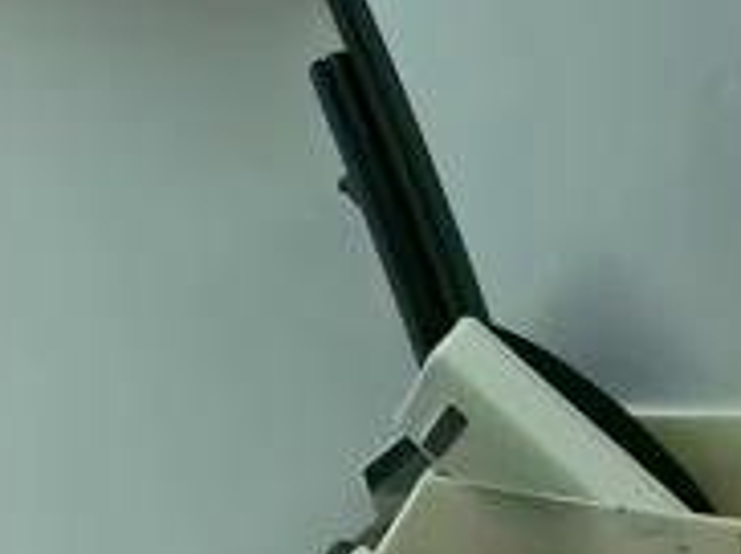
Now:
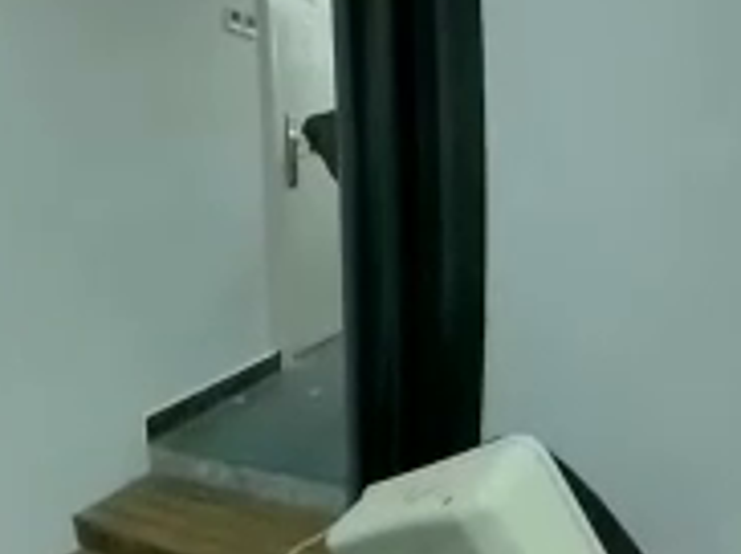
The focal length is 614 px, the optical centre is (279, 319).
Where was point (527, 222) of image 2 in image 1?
[466, 200]
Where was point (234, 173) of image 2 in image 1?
hidden
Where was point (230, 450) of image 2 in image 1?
hidden
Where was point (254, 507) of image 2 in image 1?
hidden
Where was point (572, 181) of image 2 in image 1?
[477, 168]
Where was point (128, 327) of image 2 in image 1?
[325, 390]
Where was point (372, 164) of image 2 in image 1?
[377, 198]
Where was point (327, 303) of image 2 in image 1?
hidden
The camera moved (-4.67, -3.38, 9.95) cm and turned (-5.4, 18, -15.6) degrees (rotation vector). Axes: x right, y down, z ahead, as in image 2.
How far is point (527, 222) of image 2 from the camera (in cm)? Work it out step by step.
Same point in image 1: (466, 200)
Lens distortion: too large to triangulate
Depth ≈ 13.9 cm
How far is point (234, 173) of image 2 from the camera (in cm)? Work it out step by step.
Same point in image 1: hidden, so can't triangulate
Depth ≈ 236.2 cm
